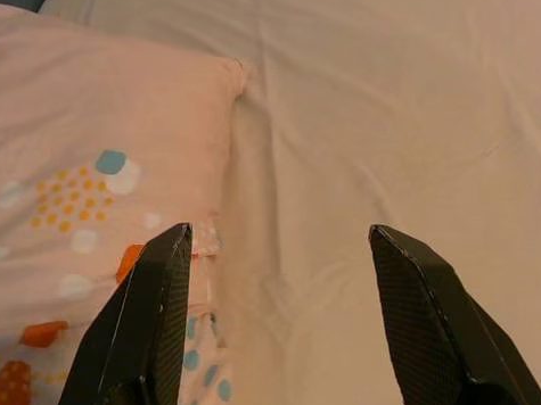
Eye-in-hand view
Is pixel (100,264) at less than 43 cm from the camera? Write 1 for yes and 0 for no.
1
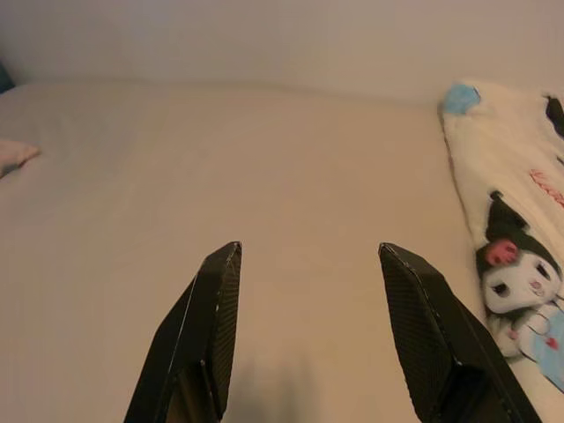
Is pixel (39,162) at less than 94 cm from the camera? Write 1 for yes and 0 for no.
1
